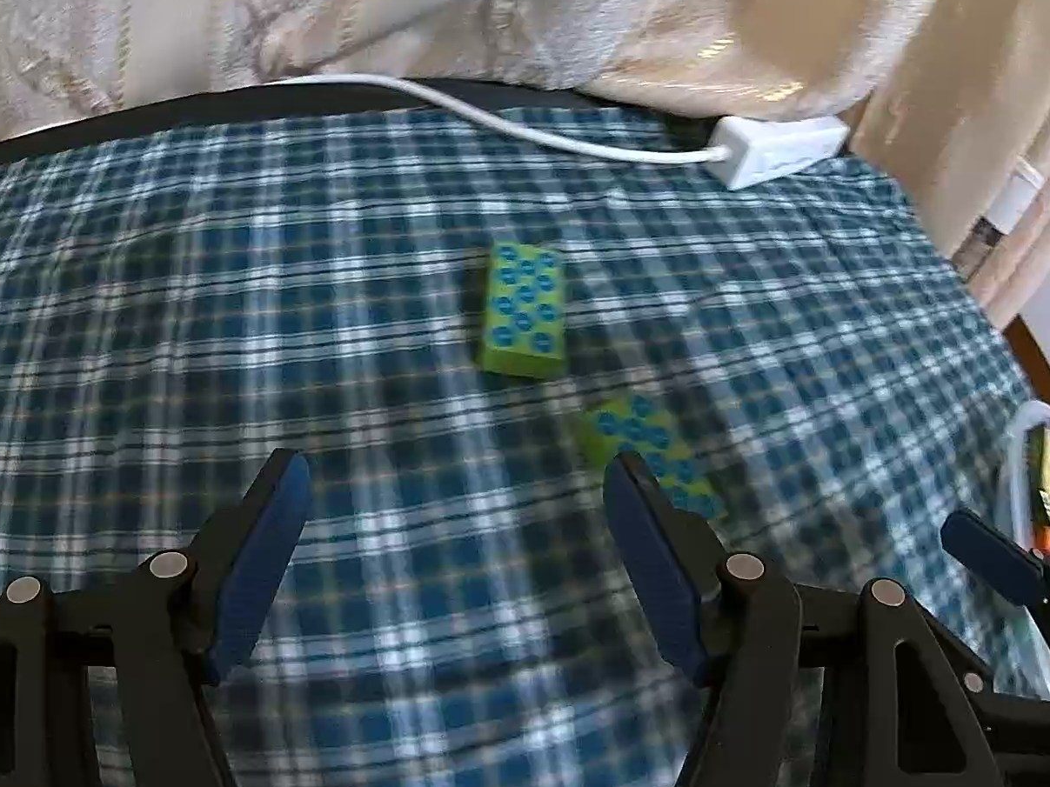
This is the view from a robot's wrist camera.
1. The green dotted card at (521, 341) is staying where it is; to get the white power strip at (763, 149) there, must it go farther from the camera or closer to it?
closer
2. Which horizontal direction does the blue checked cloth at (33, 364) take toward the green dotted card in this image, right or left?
right
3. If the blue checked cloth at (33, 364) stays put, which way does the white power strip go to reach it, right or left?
left
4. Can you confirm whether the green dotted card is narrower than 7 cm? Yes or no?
yes
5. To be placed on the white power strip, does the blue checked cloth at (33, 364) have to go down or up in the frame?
up
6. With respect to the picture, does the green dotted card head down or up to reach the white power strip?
up
